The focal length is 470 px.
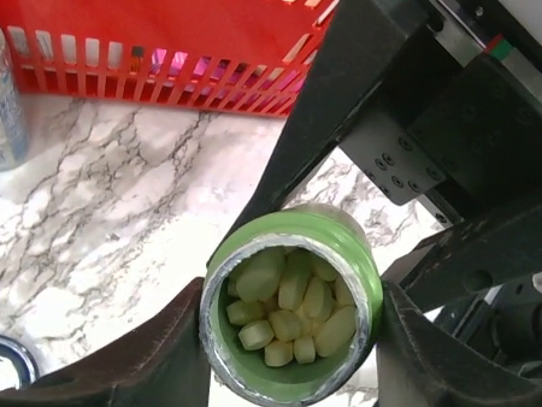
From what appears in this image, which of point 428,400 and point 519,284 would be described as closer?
point 428,400

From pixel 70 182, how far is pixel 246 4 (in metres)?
0.213

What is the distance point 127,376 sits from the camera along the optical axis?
77mm

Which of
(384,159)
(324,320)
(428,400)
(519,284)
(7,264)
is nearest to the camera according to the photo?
(428,400)

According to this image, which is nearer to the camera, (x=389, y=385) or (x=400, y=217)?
(x=389, y=385)

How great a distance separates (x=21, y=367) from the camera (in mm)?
346

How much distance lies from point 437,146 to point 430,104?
0.017 meters

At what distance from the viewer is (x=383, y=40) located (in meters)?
0.122

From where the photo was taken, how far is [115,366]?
82 mm

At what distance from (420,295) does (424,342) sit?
0.069 meters

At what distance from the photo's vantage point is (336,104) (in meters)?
0.143

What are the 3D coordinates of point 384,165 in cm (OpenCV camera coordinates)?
(4.7, -1.6, 19.4)

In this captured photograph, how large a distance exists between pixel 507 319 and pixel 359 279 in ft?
1.494

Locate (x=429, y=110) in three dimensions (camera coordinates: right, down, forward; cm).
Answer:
(5.0, -2.9, 14.5)

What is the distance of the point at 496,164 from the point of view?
0.455ft

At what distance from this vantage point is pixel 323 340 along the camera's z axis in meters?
0.129

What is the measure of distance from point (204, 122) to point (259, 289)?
0.361m

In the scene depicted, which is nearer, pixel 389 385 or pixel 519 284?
pixel 389 385

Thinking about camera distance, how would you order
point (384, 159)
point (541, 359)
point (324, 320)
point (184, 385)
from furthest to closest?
point (541, 359), point (384, 159), point (324, 320), point (184, 385)

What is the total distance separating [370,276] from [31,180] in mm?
359

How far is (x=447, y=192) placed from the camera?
0.189 metres

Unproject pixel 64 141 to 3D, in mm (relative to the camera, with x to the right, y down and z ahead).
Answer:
(-174, -52, 420)

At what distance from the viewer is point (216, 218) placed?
0.444 metres
